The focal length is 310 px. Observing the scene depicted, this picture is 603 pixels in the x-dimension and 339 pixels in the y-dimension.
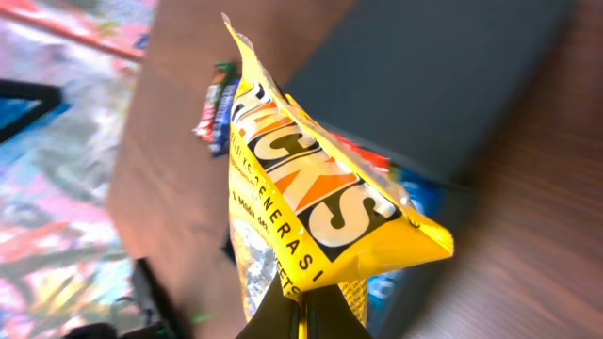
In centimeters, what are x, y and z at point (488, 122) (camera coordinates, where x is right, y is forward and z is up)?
(12.8, 20.4, 3.0)

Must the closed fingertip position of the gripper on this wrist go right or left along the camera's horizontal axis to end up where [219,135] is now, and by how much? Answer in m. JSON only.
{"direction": "left", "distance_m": 0.126}

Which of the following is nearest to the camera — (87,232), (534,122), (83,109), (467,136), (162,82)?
(467,136)

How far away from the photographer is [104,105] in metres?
1.050

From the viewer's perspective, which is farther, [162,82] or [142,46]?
[142,46]

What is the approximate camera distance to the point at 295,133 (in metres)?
0.112

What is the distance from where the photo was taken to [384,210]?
85 mm

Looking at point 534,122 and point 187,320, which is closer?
point 534,122

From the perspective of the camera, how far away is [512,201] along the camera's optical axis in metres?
0.241

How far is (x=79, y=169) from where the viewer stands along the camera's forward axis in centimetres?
109.3

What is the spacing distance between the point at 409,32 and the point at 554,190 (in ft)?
0.578

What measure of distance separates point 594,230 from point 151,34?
3.023ft

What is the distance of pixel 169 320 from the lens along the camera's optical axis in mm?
559

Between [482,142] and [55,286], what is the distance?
160.4cm

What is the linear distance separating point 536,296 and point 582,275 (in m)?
0.032

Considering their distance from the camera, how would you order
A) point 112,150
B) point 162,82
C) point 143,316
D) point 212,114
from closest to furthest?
point 212,114 → point 143,316 → point 162,82 → point 112,150

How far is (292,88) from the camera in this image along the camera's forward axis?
0.316 m

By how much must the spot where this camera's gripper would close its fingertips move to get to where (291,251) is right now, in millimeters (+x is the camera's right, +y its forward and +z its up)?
(-2, -13, 12)

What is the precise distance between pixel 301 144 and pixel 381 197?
0.034 metres

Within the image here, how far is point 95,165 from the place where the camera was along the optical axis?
1.121 m

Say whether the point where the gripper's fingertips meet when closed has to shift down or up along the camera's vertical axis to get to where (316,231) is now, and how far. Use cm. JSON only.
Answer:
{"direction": "up", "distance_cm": 1.8}

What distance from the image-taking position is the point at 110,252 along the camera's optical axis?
132.6cm

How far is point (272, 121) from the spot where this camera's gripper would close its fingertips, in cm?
5.9

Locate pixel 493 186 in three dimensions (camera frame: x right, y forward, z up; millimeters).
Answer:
(160, 250, -15)

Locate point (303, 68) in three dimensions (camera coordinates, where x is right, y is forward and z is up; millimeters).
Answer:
(5, 325, 106)

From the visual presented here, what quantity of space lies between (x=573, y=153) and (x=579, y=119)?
25 mm

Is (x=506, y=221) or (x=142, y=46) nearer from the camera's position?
(x=506, y=221)
